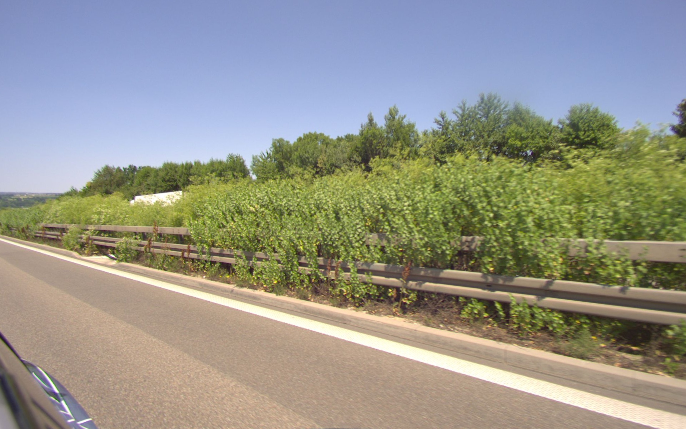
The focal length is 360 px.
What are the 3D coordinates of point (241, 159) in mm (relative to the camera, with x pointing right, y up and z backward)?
(-16446, 8849, -61053)

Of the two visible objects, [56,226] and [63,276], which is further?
[56,226]

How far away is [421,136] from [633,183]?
3.08 meters

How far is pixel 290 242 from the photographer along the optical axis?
6.25 meters

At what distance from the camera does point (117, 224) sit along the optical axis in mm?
13523

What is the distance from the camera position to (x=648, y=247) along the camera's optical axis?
11.3 ft

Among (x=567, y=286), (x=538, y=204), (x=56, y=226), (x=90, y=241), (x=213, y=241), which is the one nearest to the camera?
(x=567, y=286)

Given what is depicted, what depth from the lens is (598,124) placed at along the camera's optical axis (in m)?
24.6

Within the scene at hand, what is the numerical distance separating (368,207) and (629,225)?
3167 millimetres

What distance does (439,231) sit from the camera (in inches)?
183

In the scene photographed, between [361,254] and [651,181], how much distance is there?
11.7ft

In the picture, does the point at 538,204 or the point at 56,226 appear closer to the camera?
the point at 538,204

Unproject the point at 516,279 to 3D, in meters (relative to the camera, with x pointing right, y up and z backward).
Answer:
(2.40, -0.87, -4.80)

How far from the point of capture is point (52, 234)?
63.0 ft

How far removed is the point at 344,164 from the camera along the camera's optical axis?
1699 inches

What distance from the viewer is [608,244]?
11.3 feet

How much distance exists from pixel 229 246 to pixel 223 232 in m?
0.52

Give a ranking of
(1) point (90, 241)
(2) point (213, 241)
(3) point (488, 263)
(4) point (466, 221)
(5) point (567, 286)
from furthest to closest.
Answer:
(1) point (90, 241) → (2) point (213, 241) → (4) point (466, 221) → (3) point (488, 263) → (5) point (567, 286)

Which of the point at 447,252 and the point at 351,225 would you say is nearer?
the point at 447,252

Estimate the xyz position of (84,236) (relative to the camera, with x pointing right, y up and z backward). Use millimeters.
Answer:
(-9852, -888, -13850)

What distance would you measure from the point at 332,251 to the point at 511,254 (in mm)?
2624

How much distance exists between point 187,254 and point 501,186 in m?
6.84

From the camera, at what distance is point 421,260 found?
473 centimetres
